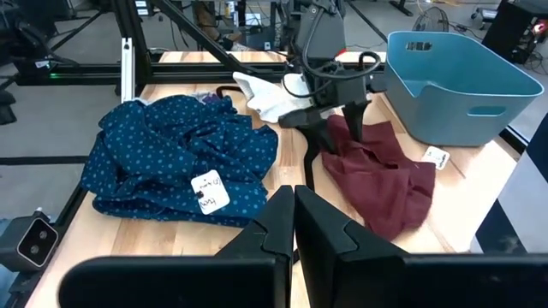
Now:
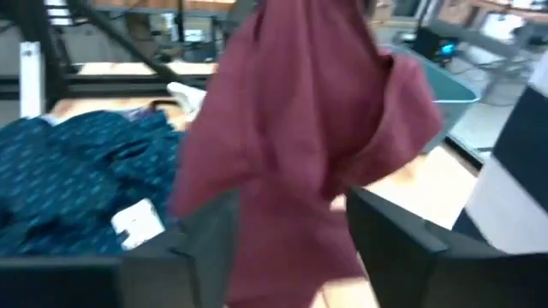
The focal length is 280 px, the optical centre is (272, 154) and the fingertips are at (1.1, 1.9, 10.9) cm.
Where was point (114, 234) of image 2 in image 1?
[192, 193]
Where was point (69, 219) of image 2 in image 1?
[163, 178]
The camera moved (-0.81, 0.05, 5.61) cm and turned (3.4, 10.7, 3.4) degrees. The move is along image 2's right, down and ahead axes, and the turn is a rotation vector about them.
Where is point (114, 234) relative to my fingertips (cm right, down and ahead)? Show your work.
Same point in image 1: (192, 193)
Lens distortion: small
With the camera's turn undone = (192, 193) rotated by (-3.4, -10.7, -3.4) degrees = (134, 221)
Shift in x = 134 - 114 = 20 px
Pixels from centre = 134 - 272 = -138 px
Depth = (focal length × move right - pixels from centre × move ahead) / shift = (280 × (-0.81) - (-138) × 5.61) / 20 = (-226.8 - (-774.18)) / 20 = 547.38 / 20 = 27.4 cm
Right of the camera ≈ -15.7 cm
Down from the camera ≈ 8.0 cm
From the fingertips = (right, down, depth) - fingertips = (-15.7, 8.0, 27.4) - (1.1, 1.9, 10.9) = (-16.8, 6.1, 16.5) cm
Between the fingers? no
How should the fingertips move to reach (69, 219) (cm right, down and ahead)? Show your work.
Same point in image 1: (163, 178)
Lens distortion: small
With the camera's turn undone = (163, 178) rotated by (-3.4, -10.7, -3.4) degrees = (98, 207)
Shift in x = 98 - 69 = 29 px
Pixels from centre = 98 - 272 = -174 px
Depth = (focal length × move right - pixels from centre × move ahead) / shift = (280 × (-0.81) - (-174) × 5.61) / 29 = (-226.8 - (-976.14)) / 29 = 749.34 / 29 = 25.8 cm
Right of the camera ≈ -18.9 cm
Down from the camera ≈ 6.1 cm
From the fingertips = (right, down, depth) - fingertips = (-18.9, 6.1, 25.8) - (1.1, 1.9, 10.9) = (-20.0, 4.2, 14.9) cm
Between the fingers? no
